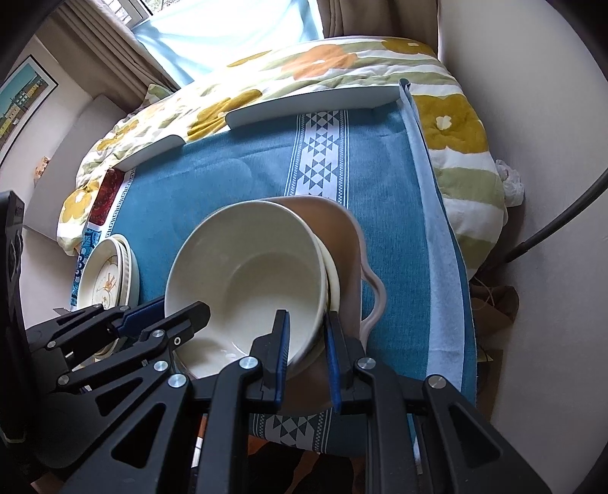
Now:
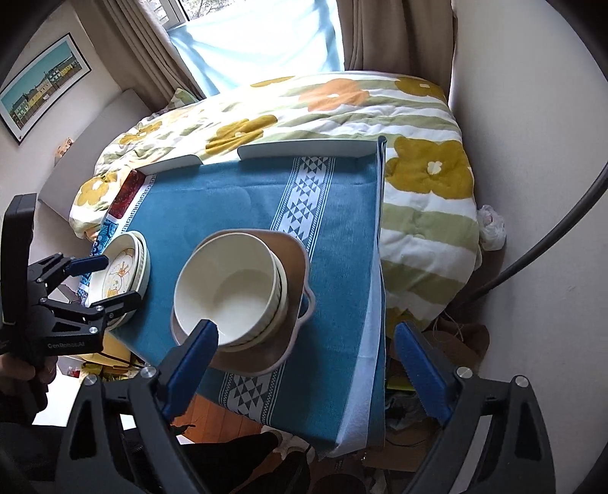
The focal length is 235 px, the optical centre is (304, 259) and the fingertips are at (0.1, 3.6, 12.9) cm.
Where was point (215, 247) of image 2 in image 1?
[215, 229]
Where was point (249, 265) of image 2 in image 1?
[268, 246]
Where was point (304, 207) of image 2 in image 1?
[323, 168]
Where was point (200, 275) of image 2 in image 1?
[199, 273]
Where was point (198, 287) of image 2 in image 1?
[198, 290]
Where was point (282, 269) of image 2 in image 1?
[322, 244]
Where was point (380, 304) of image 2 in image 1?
[458, 278]
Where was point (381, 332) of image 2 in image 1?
[465, 314]
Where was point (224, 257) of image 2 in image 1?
[230, 241]
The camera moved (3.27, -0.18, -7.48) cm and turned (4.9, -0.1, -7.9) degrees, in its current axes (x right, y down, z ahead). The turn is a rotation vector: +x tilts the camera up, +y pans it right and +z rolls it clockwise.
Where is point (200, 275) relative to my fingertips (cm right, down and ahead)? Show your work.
Match in image 1: (199, 273)
Lens distortion: small
Corrected for the turn = (199, 273) rotated by (-4.9, 0.1, 7.9) degrees = (197, 279)
Disparity in y = 279 - 275 = 4 px, too small to triangulate
Depth ≈ 23.1 cm
Right of the camera ≈ -11.0 cm
Down from the camera ≈ 1.7 cm
Offset = (right, down, depth) - fingertips = (-11.0, 1.7, 23.1) - (0.1, 3.6, 12.9) = (-11.1, -1.9, 10.2) cm
Between the fingers? no
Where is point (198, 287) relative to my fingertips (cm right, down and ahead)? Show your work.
Match in image 1: (198, 290)
Lens distortion: too large to triangulate
Depth ≈ 22.8 cm
Right of the camera ≈ -11.2 cm
Down from the camera ≈ 3.0 cm
Offset = (right, down, depth) - fingertips = (-11.2, 3.0, 22.8) - (0.1, 3.6, 12.9) = (-11.3, -0.6, 9.9) cm
Between the fingers? no
